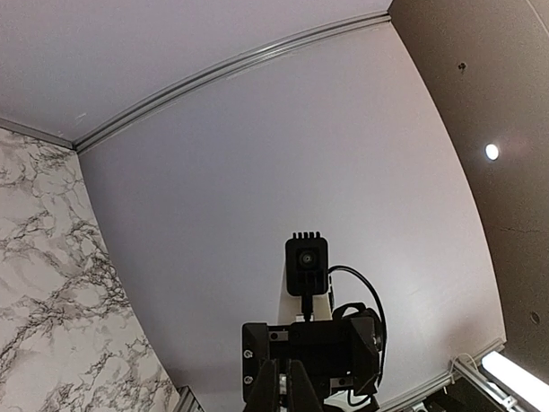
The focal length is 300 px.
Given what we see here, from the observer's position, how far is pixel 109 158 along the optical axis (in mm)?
730

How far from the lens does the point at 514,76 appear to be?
1.317 m

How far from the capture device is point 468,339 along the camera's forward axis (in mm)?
697

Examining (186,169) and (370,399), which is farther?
(186,169)

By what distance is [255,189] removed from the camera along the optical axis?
72.3 centimetres

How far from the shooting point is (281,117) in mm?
729

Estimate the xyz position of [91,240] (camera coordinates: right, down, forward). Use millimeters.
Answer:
(-428, 77, 620)

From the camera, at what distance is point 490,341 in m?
0.694

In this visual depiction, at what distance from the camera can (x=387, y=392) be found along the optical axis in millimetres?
694

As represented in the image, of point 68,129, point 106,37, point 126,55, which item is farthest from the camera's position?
point 68,129

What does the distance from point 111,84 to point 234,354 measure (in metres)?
0.710

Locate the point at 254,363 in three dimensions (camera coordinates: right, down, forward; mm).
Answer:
(-16, 117, 205)

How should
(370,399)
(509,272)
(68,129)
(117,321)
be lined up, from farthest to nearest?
(509,272) → (68,129) → (117,321) → (370,399)

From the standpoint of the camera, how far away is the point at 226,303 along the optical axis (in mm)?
714

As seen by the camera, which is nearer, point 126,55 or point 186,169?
point 126,55

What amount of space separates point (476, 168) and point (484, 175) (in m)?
0.100

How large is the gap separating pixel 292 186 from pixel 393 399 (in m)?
0.662

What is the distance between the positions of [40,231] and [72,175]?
0.709ft

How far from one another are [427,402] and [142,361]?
0.797 metres

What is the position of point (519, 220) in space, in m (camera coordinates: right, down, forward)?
(1.738, 0.087, 1.660)

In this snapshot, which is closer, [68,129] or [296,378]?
[296,378]

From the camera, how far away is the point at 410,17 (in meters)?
2.037

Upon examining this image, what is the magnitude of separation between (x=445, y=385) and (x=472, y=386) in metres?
0.103
